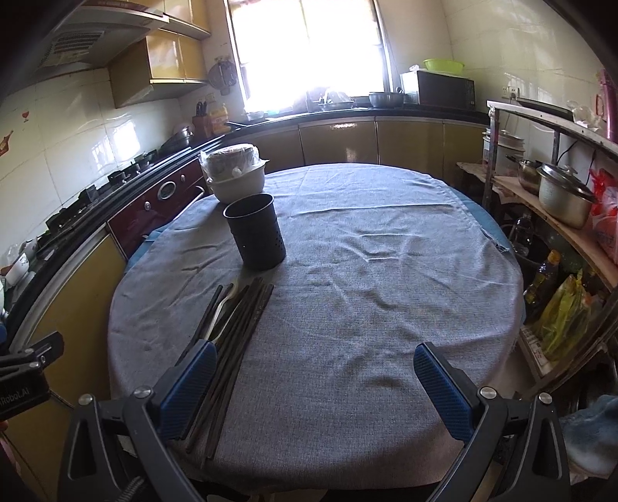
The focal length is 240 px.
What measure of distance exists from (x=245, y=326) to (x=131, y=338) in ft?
0.73

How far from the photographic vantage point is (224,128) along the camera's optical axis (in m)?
1.50

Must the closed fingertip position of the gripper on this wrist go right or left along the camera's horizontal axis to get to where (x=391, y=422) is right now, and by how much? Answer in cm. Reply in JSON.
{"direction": "right", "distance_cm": 7.2}

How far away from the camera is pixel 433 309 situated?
0.879 feet

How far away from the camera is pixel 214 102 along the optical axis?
4.597 ft

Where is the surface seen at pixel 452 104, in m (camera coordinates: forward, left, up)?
(1.057, -0.908, 1.097)

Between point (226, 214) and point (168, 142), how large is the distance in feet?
4.72

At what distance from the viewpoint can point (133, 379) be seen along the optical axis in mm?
240

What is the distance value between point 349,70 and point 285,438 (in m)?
2.10

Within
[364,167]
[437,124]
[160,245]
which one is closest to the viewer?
[160,245]

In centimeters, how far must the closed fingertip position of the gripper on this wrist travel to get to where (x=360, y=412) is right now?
12.3

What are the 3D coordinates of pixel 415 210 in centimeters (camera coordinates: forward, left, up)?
(45.9, -21.8, 13.2)

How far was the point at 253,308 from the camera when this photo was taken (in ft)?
1.03

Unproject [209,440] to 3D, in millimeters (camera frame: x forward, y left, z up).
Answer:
(179, 105, -171)

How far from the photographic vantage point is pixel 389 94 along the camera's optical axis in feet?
3.99

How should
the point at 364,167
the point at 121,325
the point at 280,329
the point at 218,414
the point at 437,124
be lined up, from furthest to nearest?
the point at 437,124 > the point at 364,167 > the point at 121,325 > the point at 280,329 > the point at 218,414

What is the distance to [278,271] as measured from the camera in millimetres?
371

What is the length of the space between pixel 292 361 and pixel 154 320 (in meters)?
0.25

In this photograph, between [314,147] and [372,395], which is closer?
[372,395]

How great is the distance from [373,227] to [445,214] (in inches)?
6.61

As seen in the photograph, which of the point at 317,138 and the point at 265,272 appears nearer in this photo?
the point at 265,272

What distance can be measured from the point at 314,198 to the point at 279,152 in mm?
840

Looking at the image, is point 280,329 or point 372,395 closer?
point 372,395

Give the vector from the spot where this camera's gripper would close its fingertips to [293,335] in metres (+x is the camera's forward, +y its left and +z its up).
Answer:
(0.146, 0.025, -0.039)

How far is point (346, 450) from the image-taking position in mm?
167

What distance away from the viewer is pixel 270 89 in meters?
1.44

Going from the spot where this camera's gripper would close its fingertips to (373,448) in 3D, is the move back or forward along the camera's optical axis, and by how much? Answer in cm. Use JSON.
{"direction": "forward", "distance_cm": 3.5}
